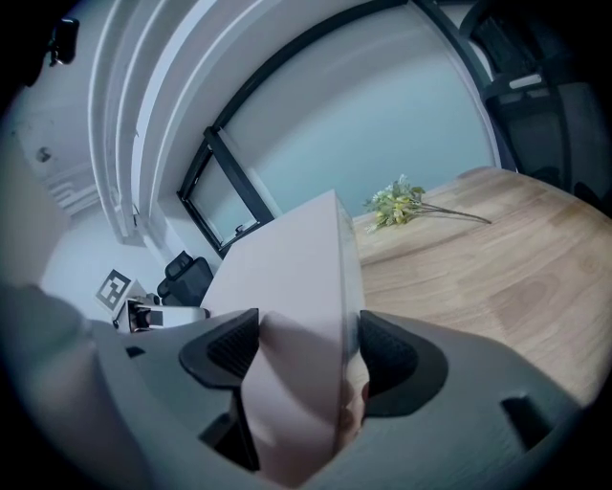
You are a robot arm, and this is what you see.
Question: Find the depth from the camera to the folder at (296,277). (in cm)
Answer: around 10.3 centimetres

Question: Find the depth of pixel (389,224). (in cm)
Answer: around 38.3 centimetres

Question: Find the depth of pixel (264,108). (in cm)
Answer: around 72.3 centimetres

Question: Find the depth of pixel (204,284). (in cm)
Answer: around 117.4 centimetres

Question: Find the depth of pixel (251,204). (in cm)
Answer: around 102.1 centimetres

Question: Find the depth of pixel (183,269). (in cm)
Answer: around 113.6 centimetres

